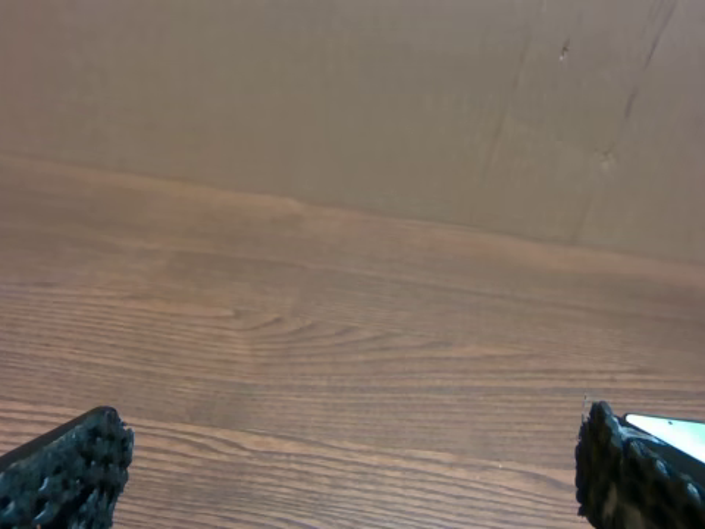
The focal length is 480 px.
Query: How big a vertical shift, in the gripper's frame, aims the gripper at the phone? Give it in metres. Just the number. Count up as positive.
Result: -0.194
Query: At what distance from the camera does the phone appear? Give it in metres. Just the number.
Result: 0.346
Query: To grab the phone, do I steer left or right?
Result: right
